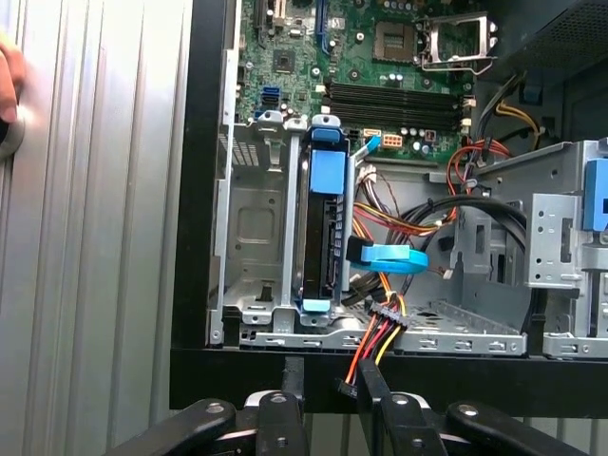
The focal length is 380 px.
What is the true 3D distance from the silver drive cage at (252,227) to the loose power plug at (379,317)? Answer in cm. 20.1cm.
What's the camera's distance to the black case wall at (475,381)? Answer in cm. 22.4cm.
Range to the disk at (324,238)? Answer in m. 0.239m.
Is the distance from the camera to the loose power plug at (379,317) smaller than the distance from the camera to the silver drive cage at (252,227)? Yep.
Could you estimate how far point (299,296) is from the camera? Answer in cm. 24.0cm.
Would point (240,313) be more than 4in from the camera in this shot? Yep.
